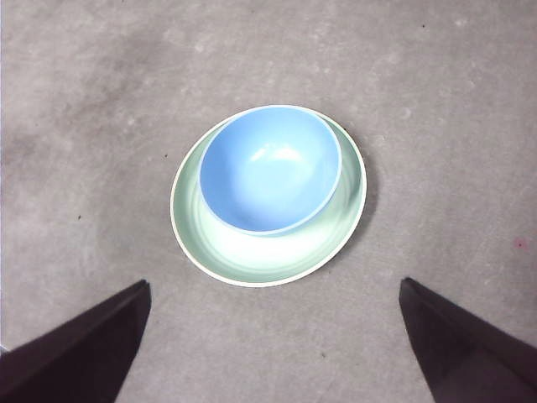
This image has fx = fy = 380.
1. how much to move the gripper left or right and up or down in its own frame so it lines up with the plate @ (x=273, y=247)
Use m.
left: 0.002 metres / down: 0.105 metres
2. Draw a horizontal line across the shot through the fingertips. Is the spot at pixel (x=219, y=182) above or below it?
above
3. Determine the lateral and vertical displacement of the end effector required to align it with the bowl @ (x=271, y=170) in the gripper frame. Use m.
left: 0.004 metres / down: 0.046 metres
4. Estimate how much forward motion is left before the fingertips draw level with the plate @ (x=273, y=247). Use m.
0.225 metres
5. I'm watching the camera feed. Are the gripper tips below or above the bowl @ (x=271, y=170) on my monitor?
below
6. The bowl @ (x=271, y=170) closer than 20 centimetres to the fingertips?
no
